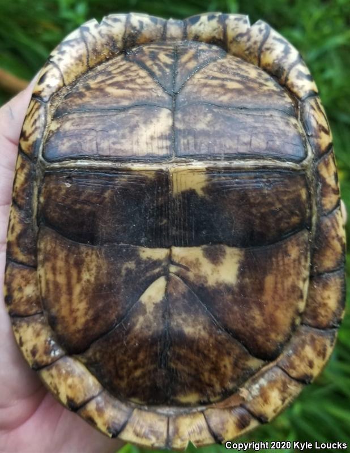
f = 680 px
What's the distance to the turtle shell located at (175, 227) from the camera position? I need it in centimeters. 20.4 cm
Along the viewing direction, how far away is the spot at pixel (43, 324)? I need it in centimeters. 21.8 cm
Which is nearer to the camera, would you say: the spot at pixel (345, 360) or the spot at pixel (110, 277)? The spot at pixel (110, 277)
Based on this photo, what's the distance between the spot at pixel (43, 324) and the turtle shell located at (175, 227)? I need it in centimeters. 5.4 cm
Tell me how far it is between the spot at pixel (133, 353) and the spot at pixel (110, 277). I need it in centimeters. 2.5 cm
